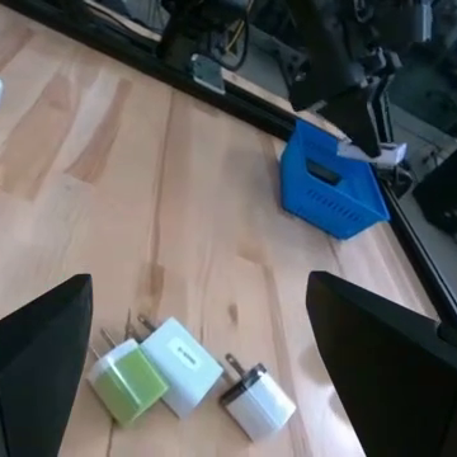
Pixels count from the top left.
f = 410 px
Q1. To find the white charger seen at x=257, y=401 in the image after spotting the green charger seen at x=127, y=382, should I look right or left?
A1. right

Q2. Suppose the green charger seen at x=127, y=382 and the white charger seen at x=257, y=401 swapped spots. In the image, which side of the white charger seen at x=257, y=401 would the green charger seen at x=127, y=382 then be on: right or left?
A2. right

